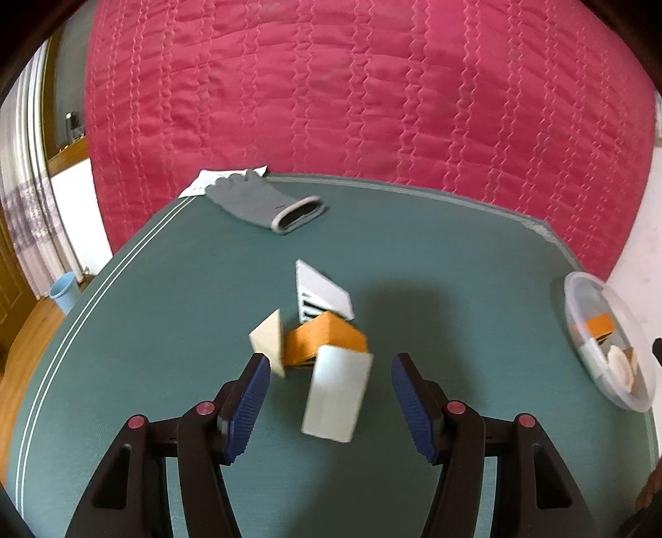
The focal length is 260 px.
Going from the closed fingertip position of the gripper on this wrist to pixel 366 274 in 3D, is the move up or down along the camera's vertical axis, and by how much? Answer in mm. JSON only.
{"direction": "up", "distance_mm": 51}

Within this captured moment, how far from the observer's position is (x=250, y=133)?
15.74 inches

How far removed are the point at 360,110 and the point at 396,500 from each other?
511mm

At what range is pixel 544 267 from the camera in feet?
0.96

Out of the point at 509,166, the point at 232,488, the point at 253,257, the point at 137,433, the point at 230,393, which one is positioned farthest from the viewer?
the point at 509,166

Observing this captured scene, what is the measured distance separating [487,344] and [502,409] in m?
0.06

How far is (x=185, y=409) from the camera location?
0.452 ft

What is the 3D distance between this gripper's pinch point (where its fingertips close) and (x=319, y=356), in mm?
10

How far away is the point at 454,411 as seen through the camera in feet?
0.23

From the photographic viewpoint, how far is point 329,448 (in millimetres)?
131

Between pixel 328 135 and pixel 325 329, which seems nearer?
pixel 325 329

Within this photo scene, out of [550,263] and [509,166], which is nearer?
[550,263]

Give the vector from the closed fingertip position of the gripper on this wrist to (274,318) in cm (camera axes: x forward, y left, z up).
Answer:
(3.2, 3.7, 1.7)

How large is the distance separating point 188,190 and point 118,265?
0.681ft

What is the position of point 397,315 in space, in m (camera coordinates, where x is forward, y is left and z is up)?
(0.212, -0.055, -0.021)

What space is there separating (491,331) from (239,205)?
33.1 centimetres

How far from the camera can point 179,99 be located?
34.0cm

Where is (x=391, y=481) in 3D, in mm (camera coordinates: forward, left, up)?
(116, -34, -111)

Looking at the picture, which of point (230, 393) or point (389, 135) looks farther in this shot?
point (389, 135)

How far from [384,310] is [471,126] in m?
0.42

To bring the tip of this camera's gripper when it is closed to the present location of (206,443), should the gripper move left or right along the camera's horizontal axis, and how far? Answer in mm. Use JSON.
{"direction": "left", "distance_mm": 36}

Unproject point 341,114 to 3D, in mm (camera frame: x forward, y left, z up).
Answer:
(375, -16, 314)

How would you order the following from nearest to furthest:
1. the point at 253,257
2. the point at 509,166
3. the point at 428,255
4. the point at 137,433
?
the point at 137,433
the point at 253,257
the point at 428,255
the point at 509,166

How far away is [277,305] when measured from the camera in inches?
8.36

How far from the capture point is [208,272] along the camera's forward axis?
237 mm

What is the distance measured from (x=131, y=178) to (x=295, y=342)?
631mm

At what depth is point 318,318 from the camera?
0.565ft
